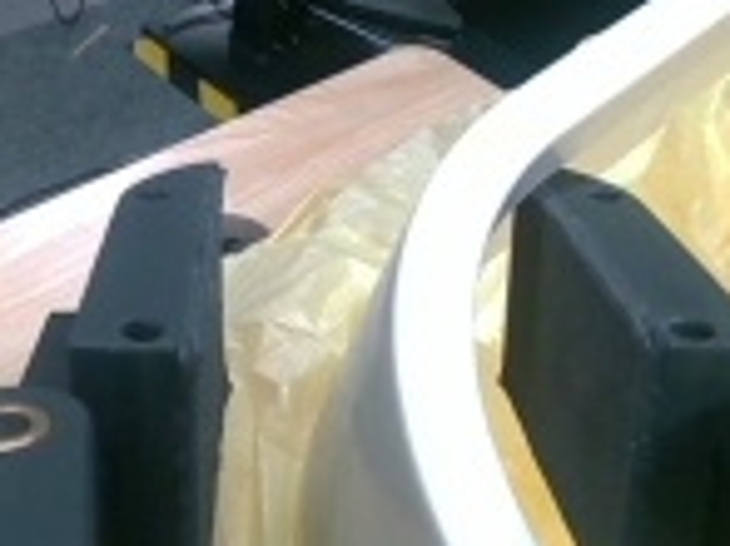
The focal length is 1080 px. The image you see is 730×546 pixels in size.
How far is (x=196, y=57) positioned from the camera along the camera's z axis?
5.411 feet

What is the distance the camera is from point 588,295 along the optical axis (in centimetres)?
8.9

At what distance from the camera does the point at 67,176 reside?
4.696ft

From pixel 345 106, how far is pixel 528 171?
58.0cm

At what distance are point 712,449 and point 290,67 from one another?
164.3 cm

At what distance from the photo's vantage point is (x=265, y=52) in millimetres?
1680

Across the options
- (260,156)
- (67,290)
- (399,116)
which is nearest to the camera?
(67,290)

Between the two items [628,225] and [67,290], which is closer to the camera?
[628,225]

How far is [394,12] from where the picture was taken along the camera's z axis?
1.738 metres

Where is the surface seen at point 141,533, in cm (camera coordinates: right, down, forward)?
(-1.7, 1.9, 8.0)

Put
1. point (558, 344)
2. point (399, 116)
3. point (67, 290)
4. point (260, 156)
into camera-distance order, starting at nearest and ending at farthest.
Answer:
point (558, 344), point (67, 290), point (260, 156), point (399, 116)

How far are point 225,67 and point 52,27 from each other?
29.3cm

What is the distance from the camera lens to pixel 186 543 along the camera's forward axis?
0.266ft

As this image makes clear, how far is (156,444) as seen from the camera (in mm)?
78

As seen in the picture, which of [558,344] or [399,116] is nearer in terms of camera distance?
[558,344]

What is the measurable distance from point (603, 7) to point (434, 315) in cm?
149.1

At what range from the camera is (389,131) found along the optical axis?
66.9cm

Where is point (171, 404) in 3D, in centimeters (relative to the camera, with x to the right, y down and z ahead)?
(-1.4, 0.9, 7.7)

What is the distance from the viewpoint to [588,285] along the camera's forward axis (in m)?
0.089

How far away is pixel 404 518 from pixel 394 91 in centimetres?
63.4

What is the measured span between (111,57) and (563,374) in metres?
1.645

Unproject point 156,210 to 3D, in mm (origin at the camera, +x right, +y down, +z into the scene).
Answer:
(-19, -6, 98)
